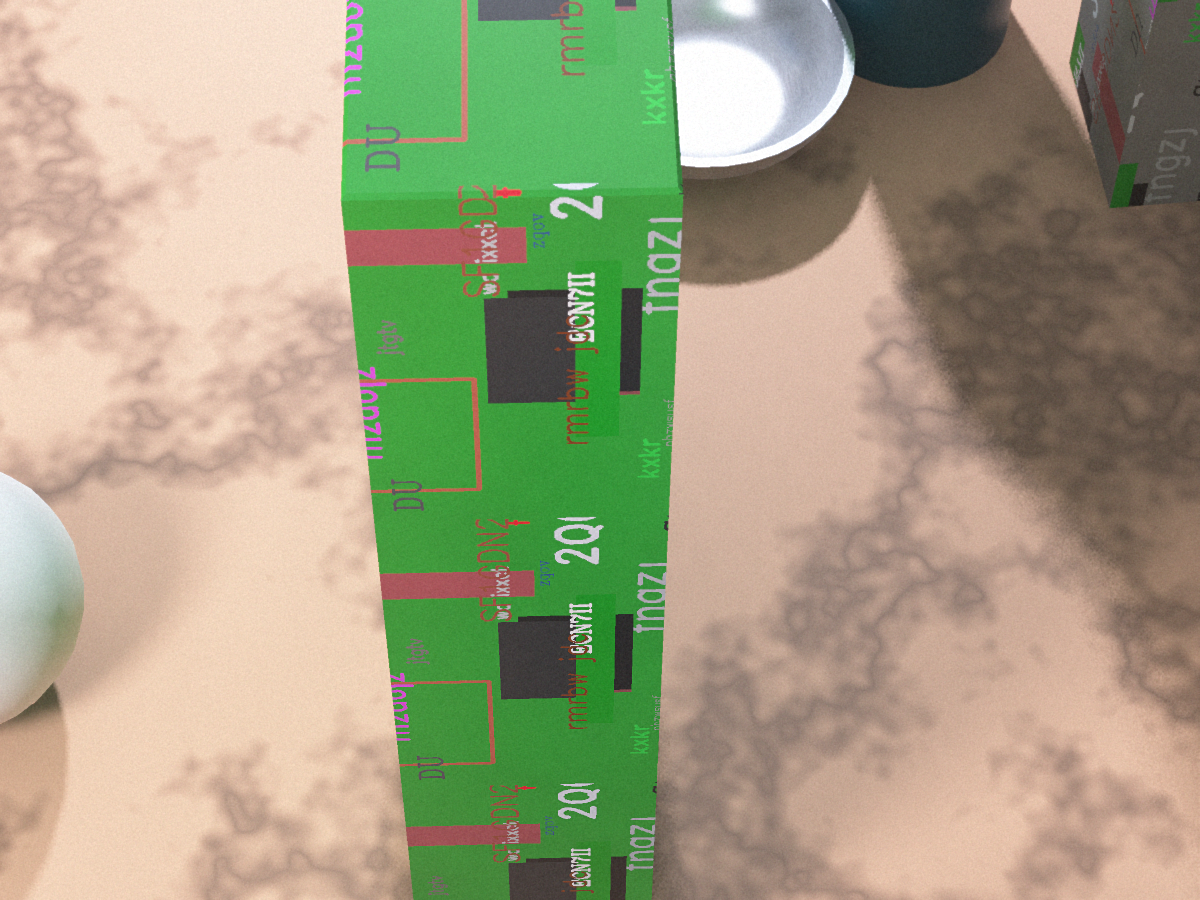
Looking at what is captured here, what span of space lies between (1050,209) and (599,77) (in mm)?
384

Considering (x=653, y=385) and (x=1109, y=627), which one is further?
(x=1109, y=627)

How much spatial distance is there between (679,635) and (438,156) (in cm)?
30.7

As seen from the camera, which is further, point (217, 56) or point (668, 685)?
point (217, 56)

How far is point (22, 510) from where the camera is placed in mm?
683

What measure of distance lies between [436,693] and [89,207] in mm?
302

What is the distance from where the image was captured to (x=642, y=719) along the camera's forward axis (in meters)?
0.57

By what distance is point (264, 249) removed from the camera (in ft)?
2.64

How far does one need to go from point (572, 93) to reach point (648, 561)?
10.5 cm

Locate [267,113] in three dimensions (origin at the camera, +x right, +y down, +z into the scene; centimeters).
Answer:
(-9.6, -9.8, 83.3)

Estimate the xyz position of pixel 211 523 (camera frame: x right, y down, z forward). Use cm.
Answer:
(-10.1, 1.9, 75.0)

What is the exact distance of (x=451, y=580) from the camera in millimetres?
524

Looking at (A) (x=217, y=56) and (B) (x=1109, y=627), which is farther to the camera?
(A) (x=217, y=56)

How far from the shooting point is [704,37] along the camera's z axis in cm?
84.5

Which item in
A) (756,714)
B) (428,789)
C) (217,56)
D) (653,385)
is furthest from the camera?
(217,56)

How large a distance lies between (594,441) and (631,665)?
0.244 ft

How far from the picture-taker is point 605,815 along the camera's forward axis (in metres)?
0.60

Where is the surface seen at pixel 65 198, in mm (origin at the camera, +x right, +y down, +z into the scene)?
(-151, -71, 814)

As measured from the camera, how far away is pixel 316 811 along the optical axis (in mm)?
701

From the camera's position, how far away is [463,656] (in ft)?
1.79

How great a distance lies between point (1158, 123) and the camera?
0.79 m

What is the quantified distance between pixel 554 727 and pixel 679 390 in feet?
0.72

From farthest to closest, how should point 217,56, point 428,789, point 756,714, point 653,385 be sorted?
point 217,56, point 756,714, point 428,789, point 653,385
